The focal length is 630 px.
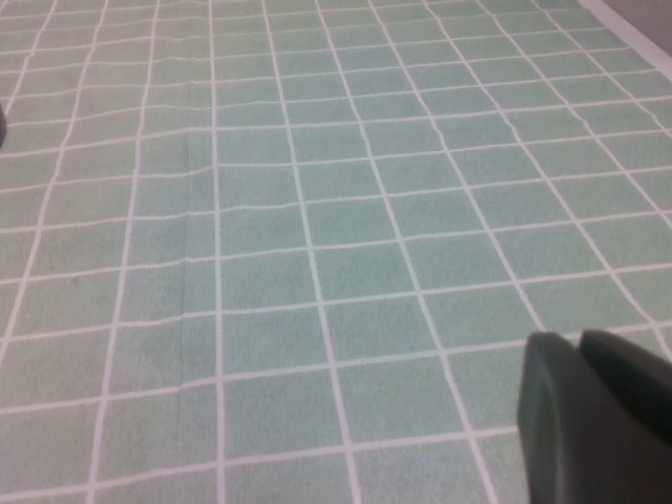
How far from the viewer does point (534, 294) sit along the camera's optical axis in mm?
325

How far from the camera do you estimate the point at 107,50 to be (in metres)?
0.537

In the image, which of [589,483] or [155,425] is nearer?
[589,483]

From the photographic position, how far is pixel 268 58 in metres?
0.526

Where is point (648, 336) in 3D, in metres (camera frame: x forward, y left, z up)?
(0.305, -0.149, -0.034)

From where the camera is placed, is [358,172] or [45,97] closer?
[358,172]

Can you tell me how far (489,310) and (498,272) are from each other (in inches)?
1.14

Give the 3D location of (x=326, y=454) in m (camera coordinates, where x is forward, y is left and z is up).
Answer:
(0.258, 0.003, -0.076)

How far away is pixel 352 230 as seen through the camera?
36.3cm

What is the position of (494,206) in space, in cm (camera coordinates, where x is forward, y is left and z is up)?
(37.9, -9.5, 3.5)

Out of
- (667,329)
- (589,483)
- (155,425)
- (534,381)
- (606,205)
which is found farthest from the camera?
(606,205)

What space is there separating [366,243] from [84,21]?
39.3 cm

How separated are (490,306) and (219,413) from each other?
0.466 feet

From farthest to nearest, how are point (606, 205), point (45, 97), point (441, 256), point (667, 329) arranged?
point (45, 97), point (606, 205), point (441, 256), point (667, 329)

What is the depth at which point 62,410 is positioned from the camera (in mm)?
275

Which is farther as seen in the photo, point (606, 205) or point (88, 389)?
point (606, 205)

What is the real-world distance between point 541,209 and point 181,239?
0.686 feet

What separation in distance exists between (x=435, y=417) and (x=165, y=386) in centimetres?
11.9

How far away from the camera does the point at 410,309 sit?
318 mm

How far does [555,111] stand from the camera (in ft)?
1.506

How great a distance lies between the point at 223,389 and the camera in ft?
0.924

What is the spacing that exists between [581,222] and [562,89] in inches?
6.31

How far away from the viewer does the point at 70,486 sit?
0.248 m
